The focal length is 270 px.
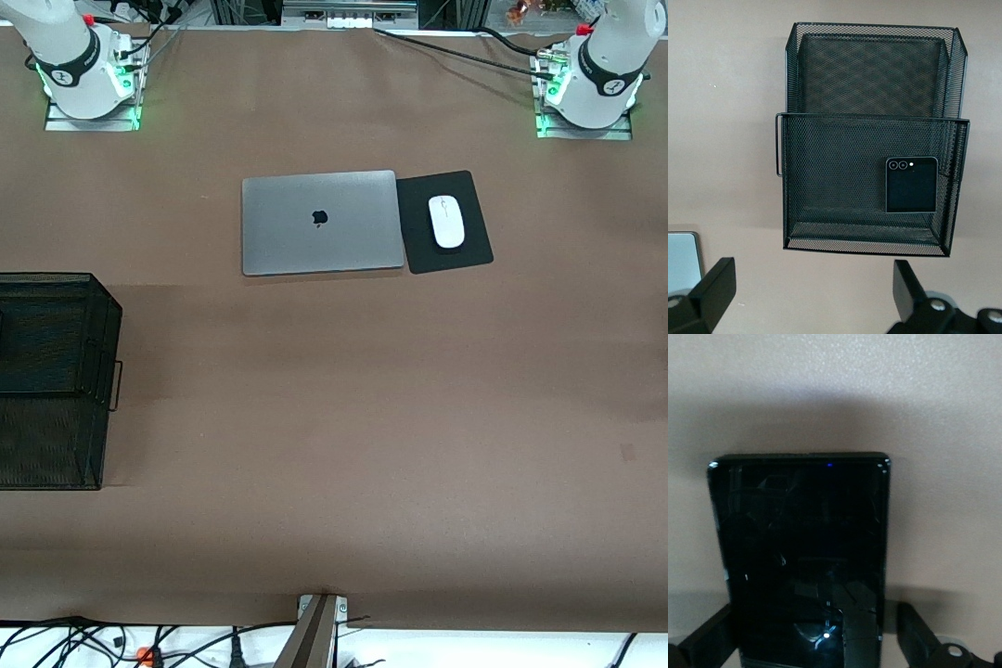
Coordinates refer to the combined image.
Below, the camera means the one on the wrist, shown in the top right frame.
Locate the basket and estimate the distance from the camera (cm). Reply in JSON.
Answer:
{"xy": [875, 118], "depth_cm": 36.5}

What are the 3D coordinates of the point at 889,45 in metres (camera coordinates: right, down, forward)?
(0.096, -0.214, 0.473)

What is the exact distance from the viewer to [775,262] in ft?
1.90

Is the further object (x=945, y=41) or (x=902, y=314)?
(x=945, y=41)

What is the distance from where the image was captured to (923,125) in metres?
0.37

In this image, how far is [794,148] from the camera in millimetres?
388

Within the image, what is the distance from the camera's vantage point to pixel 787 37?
0.48 m

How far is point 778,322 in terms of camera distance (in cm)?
61.4

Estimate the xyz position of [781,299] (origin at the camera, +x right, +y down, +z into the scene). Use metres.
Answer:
(-0.120, 0.298, 0.600)

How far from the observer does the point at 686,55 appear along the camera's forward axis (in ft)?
1.61

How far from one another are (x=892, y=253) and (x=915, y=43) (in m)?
0.35

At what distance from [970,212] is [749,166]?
45.1 centimetres

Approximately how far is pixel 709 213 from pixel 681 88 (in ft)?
0.83

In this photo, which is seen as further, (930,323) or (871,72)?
(871,72)

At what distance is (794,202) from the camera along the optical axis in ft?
1.41

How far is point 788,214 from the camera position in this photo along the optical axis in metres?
0.41

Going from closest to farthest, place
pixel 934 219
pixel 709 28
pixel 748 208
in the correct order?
pixel 934 219 < pixel 709 28 < pixel 748 208

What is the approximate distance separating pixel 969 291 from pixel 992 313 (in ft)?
1.89
